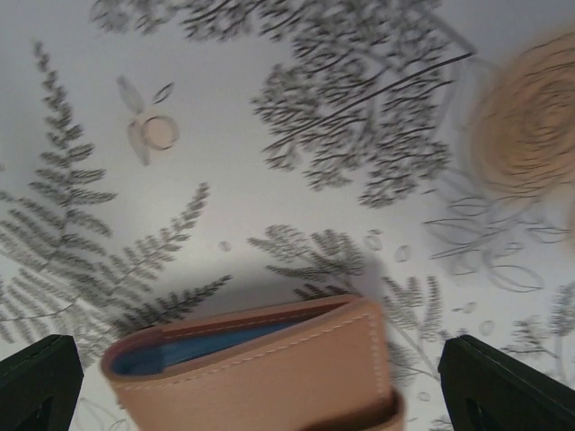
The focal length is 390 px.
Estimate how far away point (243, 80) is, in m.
0.08
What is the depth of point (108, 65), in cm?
7.7
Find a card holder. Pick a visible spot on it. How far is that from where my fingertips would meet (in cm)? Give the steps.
Where the fingertips would meet: at (261, 355), depth ~ 9.5 cm
Card holder: at (275, 368), depth ~ 10.3 cm
Forward = object depth - fingertip depth = 10.3 - 9.5 = 0.8 cm
Right of the fingertips ~ 0.4 cm
Down from the fingertips ~ 0.7 cm
Distance = sqrt(forward**2 + right**2 + down**2) = sqrt(0.8**2 + 0.4**2 + 0.7**2) = 1.1 cm
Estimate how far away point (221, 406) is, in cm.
10.5
